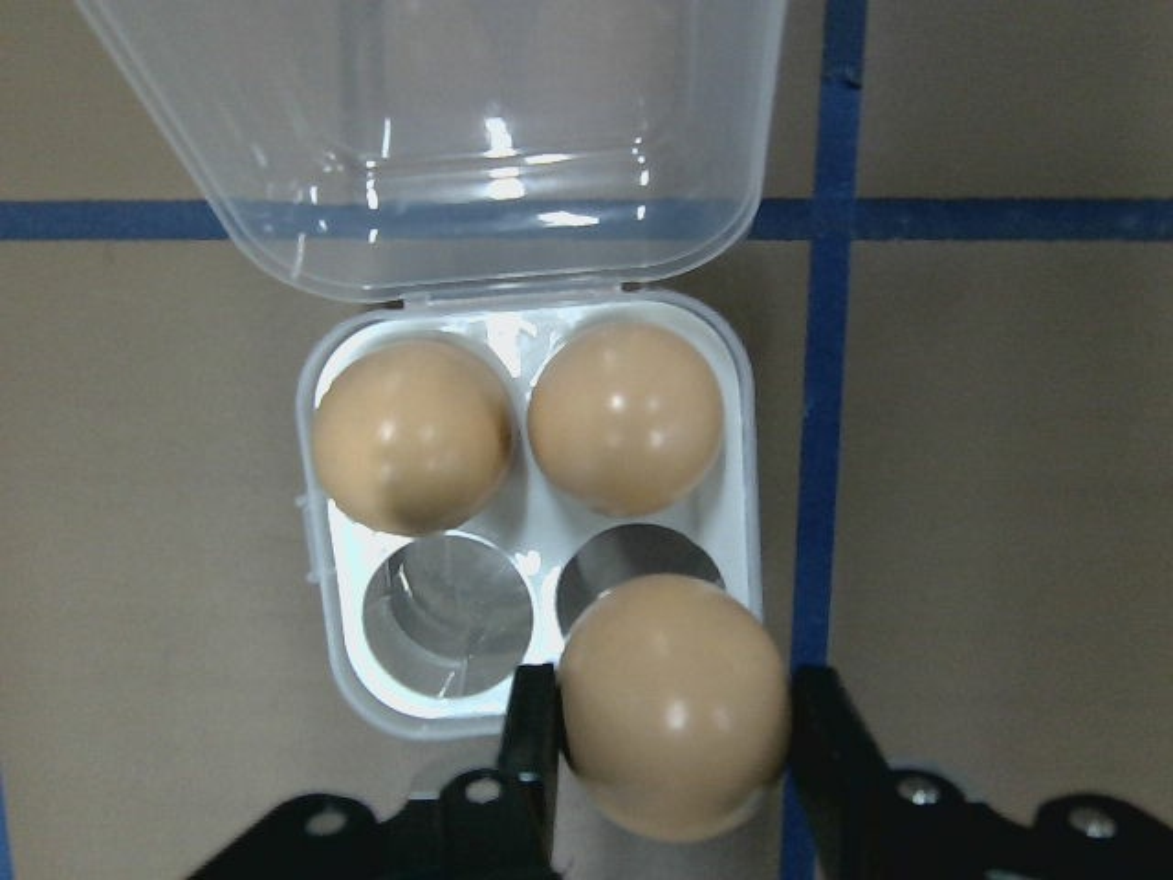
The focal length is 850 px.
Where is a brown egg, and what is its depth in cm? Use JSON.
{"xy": [673, 677], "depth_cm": 14.0}
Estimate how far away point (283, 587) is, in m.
0.234
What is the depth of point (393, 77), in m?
0.207
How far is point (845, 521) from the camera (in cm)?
22.5
